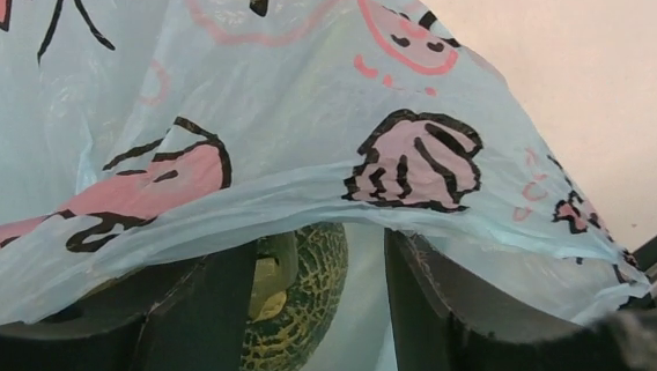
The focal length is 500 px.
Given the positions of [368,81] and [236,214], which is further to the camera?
[368,81]

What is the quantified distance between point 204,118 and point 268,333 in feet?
0.307

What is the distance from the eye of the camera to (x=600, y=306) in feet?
0.587

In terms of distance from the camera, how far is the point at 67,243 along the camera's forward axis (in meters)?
0.103

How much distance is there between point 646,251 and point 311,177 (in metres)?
0.399

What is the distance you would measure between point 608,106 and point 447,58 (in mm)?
331

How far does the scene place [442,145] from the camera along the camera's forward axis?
136 millimetres

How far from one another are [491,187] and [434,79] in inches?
1.40

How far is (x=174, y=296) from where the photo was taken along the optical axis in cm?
8.3

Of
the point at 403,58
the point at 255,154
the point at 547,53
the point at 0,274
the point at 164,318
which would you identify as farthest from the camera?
the point at 547,53

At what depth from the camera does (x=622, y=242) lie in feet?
1.321

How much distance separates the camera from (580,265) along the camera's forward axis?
0.184 meters

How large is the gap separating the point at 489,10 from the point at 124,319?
14.82 inches

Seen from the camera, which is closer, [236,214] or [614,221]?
[236,214]

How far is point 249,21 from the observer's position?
0.443 feet

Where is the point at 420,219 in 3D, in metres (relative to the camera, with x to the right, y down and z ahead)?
(0.024, 0.009, 0.131)

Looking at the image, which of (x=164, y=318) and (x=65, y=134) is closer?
(x=164, y=318)

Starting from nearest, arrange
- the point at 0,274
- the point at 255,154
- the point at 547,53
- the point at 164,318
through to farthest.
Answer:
the point at 164,318
the point at 0,274
the point at 255,154
the point at 547,53

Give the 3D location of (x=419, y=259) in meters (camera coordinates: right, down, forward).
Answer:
(0.018, 0.015, 0.101)

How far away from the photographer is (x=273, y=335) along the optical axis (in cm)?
18.7

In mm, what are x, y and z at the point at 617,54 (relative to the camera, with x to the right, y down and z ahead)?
(253, -115, 427)

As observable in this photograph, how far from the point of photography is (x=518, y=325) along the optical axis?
69mm
